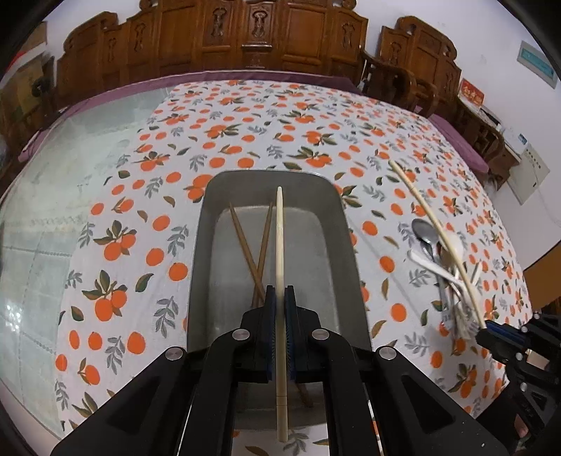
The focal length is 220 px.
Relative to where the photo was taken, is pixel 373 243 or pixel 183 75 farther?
pixel 183 75

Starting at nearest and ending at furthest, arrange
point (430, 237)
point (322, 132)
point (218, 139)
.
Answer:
point (430, 237), point (218, 139), point (322, 132)

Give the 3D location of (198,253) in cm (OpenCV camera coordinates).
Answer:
(-6.3, 1.1, 15.8)

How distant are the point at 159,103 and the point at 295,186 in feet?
1.440

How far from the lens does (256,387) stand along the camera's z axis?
146 millimetres

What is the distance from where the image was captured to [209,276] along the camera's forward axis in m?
0.190

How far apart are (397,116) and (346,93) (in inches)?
6.53

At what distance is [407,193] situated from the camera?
29.6 centimetres

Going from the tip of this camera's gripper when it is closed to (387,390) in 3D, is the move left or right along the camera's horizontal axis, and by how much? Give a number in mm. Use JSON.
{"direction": "right", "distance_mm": 33}

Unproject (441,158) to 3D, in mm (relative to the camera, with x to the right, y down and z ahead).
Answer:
(411, -205, 405)

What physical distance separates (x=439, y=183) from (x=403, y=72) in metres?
0.581

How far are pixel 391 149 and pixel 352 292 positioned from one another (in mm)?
342

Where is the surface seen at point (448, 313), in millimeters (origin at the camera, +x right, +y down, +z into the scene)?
(210, 93, 196)

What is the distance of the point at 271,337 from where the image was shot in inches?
3.19

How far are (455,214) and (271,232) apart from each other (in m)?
0.341

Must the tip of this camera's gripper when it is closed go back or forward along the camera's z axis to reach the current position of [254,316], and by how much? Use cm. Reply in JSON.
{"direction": "back", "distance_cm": 3.5}

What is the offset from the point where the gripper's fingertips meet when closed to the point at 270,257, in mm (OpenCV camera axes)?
(-9, -17, 78)

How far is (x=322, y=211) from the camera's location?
9.00 inches

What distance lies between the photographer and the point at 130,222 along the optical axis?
0.694 ft

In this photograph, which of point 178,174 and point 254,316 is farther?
point 178,174

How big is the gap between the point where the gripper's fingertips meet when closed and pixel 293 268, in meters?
0.077

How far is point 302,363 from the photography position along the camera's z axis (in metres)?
0.068

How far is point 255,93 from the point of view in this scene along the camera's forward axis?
1.396ft

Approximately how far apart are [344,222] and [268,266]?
0.265 ft

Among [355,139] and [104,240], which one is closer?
[104,240]

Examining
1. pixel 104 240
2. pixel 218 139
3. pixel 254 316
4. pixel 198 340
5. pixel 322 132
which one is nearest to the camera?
pixel 254 316

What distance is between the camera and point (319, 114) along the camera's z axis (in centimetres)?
39.5
